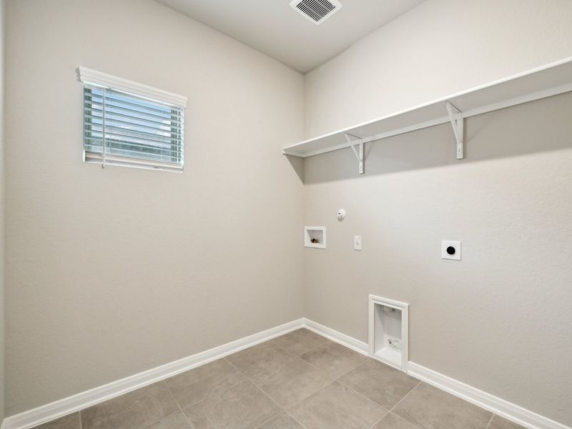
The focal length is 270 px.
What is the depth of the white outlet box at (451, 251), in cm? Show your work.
Opposite edges: (451, 240), (451, 260)
Actual size ≈ 13.9 cm
Apparent size = 260 − 240 = 20 px
Distance = focal length × actual size / apparent size = 270 × 13.9 / 20 = 187.7 cm
